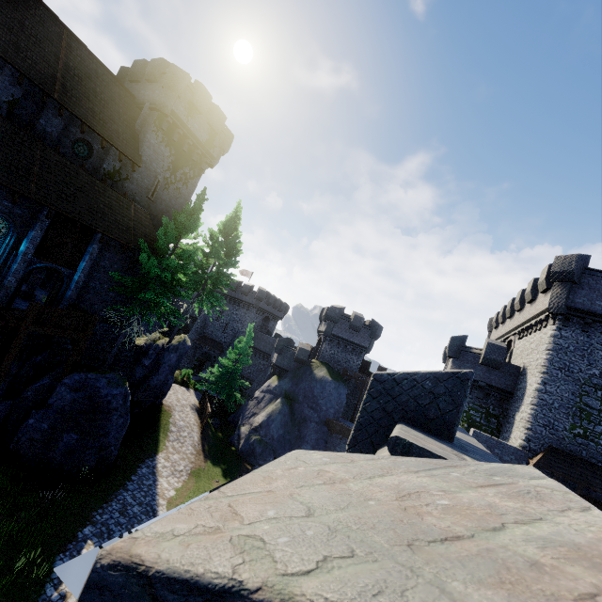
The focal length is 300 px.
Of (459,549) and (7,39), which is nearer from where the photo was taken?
(459,549)

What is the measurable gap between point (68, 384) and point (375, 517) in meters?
20.8

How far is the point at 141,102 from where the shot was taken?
78.9ft

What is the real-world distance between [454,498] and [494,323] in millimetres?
40508

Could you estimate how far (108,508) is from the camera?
1631 cm

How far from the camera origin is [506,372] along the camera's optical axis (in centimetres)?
2322

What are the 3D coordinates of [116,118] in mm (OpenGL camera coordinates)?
(-13337, 13201, -21719)

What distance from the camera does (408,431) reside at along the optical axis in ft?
11.3

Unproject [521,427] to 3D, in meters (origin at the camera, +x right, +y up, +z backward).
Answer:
(13.98, -8.02, -19.08)

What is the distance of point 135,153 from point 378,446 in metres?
26.4

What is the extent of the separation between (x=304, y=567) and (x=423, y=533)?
362 mm

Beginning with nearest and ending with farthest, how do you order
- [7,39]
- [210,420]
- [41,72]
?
1. [7,39]
2. [41,72]
3. [210,420]

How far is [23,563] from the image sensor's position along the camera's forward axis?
446 inches

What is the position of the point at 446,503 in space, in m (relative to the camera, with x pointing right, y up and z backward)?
(0.50, -0.69, -1.03)

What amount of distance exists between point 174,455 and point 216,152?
26648mm

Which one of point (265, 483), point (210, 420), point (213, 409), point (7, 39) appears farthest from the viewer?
point (213, 409)

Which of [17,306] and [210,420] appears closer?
[17,306]

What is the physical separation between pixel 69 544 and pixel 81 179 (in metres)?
19.3

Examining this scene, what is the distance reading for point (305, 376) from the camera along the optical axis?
109 ft

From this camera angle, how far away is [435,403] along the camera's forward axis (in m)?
4.06

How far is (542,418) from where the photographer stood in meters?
18.3

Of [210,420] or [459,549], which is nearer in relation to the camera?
[459,549]

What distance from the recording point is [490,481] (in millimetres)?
1270
